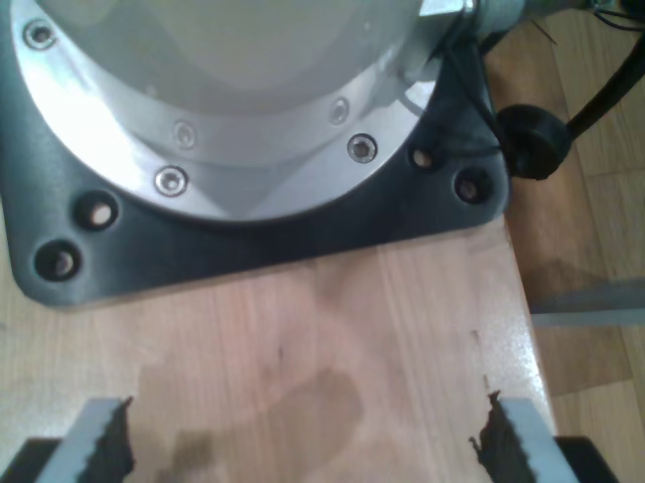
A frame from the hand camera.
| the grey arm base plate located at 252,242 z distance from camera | 16 centimetres |
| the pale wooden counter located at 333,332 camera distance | 18 centimetres |
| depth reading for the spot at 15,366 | 17 centimetres |
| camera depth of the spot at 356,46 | 9 centimetres |
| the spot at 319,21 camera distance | 8 centimetres |
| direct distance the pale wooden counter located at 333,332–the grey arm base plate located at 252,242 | 4 centimetres |
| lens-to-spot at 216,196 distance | 16 centimetres |
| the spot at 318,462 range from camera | 18 centimetres |
